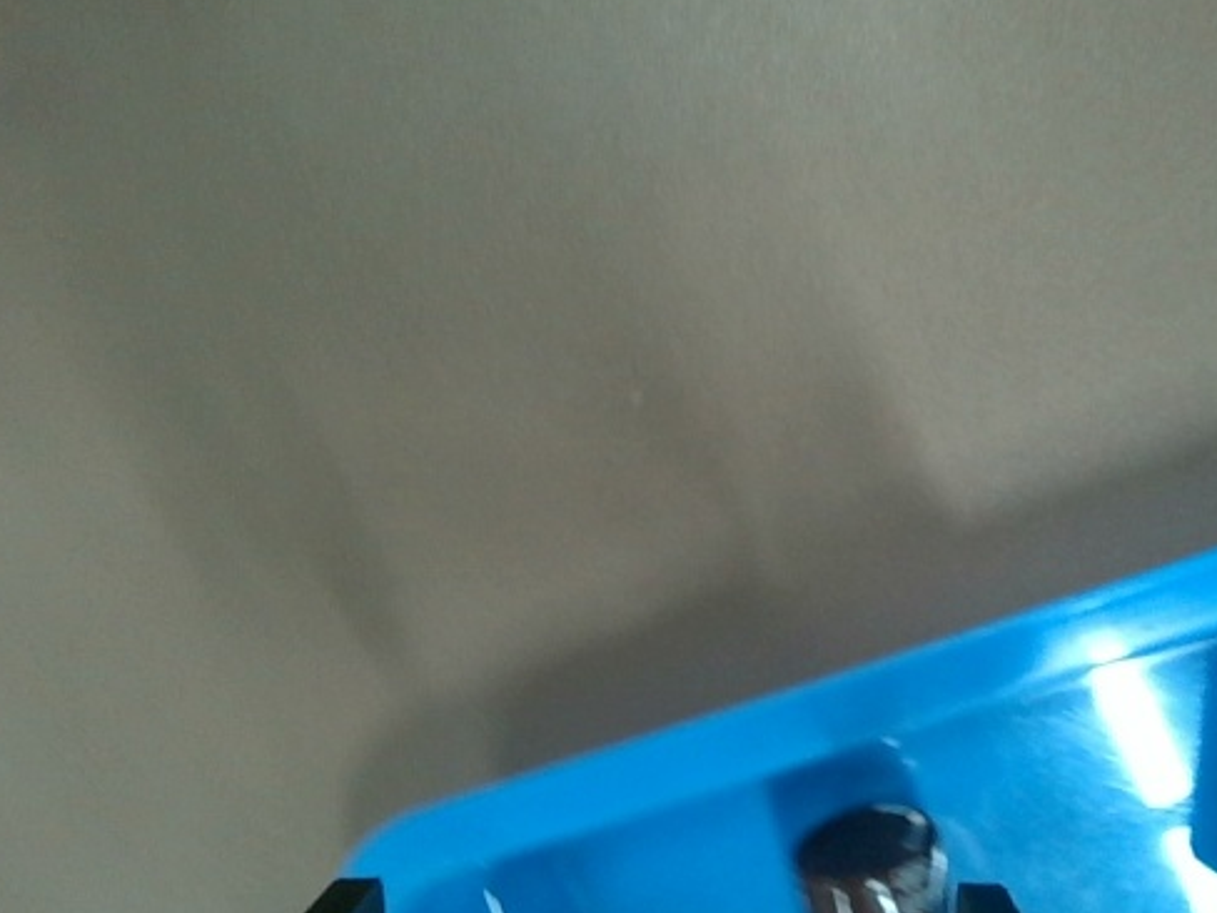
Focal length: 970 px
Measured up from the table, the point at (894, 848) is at twenty-five millimetres.
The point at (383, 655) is zero millimetres above the table.
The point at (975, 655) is thirty-two millimetres above the table.
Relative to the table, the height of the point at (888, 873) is thirty-three millimetres.
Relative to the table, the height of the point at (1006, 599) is zero millimetres.
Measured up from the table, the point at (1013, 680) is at thirty-three millimetres.
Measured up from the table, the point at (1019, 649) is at thirty-two millimetres.
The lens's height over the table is one hundred ninety-five millimetres.
